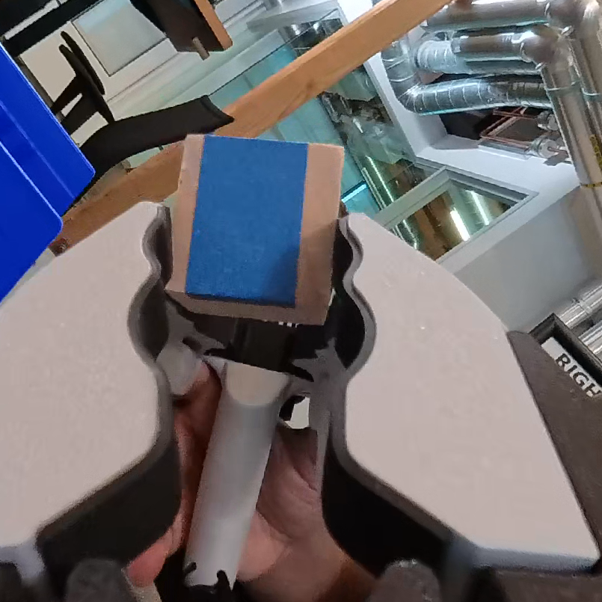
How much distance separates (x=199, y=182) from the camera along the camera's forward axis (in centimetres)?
13.9

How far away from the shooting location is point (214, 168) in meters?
0.139

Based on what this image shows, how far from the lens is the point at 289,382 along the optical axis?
0.825ft

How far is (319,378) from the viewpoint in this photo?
0.231 metres

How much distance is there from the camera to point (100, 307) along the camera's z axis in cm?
9.4

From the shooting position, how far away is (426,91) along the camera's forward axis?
4.105m

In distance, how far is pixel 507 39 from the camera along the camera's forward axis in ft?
9.341
